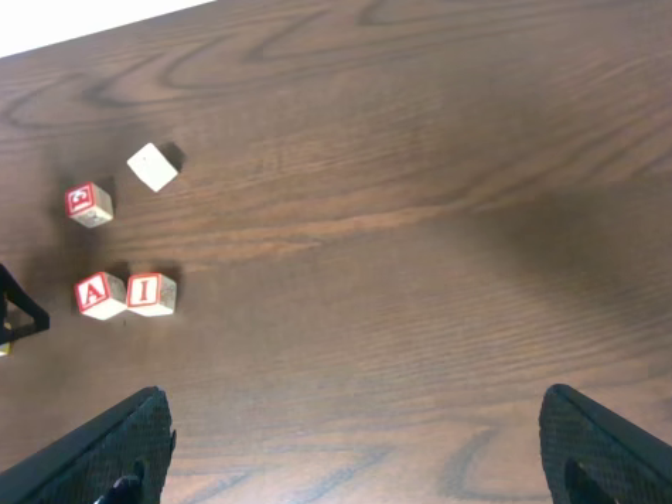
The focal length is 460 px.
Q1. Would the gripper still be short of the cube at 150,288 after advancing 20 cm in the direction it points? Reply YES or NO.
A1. YES.

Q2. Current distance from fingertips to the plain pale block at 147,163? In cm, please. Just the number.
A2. 42.6

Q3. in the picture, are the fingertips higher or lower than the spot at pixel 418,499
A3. Higher.

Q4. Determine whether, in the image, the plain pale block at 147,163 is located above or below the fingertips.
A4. Above.

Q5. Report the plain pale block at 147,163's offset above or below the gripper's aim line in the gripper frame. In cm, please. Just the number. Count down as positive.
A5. 3.6

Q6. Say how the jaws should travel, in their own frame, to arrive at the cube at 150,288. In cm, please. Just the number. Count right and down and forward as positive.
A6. (-17.6, 12.3, 27.9)

